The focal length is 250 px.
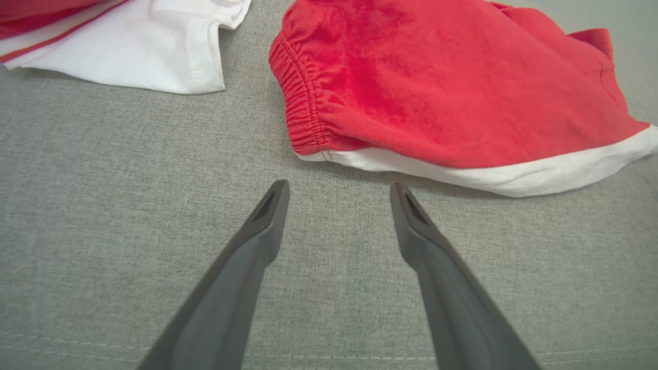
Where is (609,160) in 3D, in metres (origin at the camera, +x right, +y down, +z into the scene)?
(0.174, -0.011, 0.147)

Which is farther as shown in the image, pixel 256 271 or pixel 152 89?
pixel 152 89

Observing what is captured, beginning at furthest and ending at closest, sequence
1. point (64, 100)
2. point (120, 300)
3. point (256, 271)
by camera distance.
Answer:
point (64, 100), point (120, 300), point (256, 271)

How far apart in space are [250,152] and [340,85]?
0.06m

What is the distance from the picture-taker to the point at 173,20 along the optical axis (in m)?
0.15

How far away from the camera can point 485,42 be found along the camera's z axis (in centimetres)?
13.2

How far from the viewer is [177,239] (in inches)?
4.52

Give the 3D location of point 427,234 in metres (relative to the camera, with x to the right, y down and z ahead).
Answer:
(0.029, 0.017, 0.073)

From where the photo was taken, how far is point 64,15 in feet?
0.45

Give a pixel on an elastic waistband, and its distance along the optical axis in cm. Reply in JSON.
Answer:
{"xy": [304, 113], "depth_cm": 11.5}

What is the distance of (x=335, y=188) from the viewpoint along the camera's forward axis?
0.442 feet

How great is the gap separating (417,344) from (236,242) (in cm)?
10.8

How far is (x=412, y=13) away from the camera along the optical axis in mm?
123

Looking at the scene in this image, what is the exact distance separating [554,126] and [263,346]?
0.19 meters

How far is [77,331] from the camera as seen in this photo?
102mm

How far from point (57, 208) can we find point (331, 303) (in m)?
0.14

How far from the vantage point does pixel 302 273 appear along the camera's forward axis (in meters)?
0.12

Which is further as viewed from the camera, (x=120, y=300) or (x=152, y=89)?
(x=152, y=89)
